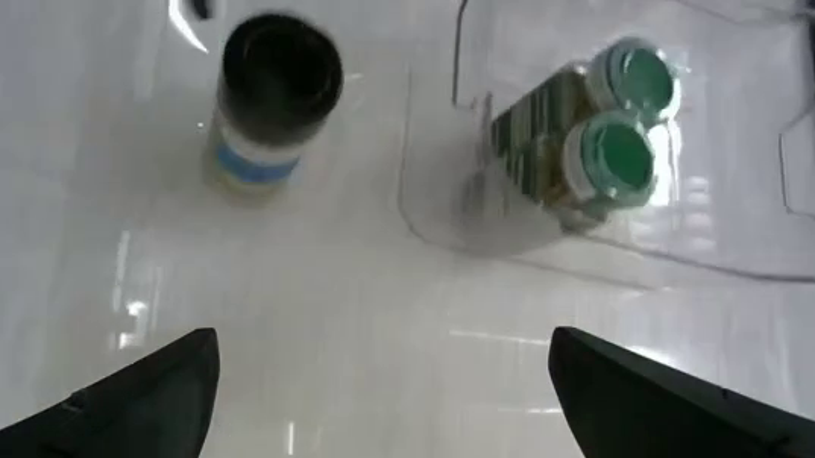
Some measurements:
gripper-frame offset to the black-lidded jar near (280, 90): 4 cm to the left, 5 cm up, 9 cm forward
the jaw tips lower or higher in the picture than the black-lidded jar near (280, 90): lower
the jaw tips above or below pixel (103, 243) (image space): below
